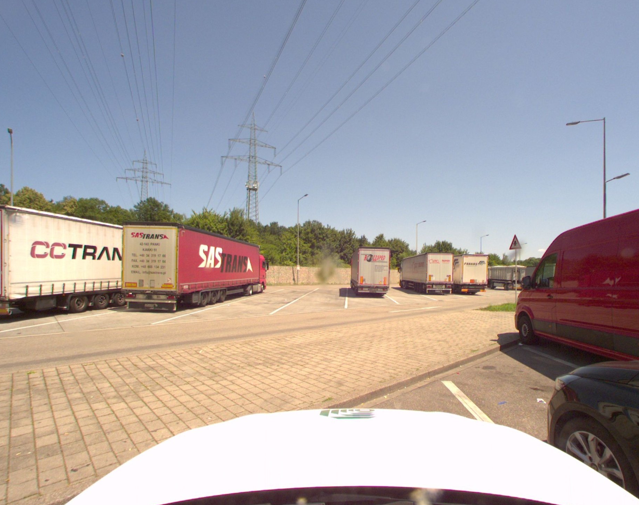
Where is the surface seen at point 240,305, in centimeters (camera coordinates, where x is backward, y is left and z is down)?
(-1933, 443, 302)

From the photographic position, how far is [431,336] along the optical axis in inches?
322

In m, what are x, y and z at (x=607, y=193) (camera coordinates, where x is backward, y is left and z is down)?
(-21.76, -19.37, -3.93)

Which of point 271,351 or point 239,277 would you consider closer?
point 271,351

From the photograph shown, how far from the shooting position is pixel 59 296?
14951 millimetres

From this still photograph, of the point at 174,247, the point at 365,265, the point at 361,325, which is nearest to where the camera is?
the point at 361,325

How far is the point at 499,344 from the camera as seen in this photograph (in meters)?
7.14

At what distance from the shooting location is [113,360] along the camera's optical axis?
19.3ft

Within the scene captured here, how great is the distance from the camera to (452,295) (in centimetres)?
3111

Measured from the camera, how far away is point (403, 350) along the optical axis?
653cm

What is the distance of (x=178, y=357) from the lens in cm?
614

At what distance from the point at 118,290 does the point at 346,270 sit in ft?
134

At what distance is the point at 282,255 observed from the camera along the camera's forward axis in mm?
51140

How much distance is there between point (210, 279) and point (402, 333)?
13.2 meters

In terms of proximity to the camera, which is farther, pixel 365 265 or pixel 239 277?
pixel 365 265

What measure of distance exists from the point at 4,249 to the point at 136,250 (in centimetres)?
429

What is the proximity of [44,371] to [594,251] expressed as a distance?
8.89m

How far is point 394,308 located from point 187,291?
34.8ft

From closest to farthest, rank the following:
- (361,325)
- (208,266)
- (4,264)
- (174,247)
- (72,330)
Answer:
(361,325), (72,330), (4,264), (174,247), (208,266)

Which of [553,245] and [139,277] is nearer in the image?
[553,245]

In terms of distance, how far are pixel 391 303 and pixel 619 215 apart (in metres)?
17.3

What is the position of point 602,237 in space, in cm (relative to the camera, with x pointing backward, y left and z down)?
(-522, -461, -24)

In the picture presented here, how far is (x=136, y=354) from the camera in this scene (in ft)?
23.1
